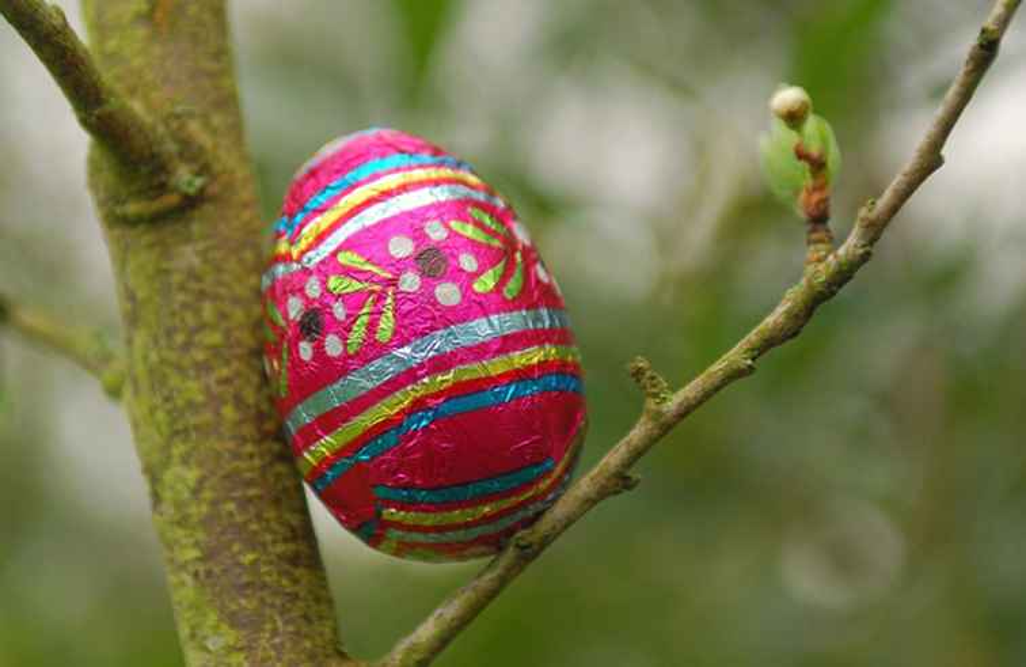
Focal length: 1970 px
- What would the easter egg at pixel (417, 349) measure tip to tip (millimeters)?
- Approximately 41 mm
- i wonder if the easter egg at pixel (417, 349) is wider than 60 mm
(yes/no)
- No
- How wide is the green bud at pixel (786, 141), so I know how far to open the claw (millimeters)?
- Approximately 7 mm
- I'm curious how long the green bud at pixel (786, 141) is. I need it in millimeters.
- Approximately 11 mm
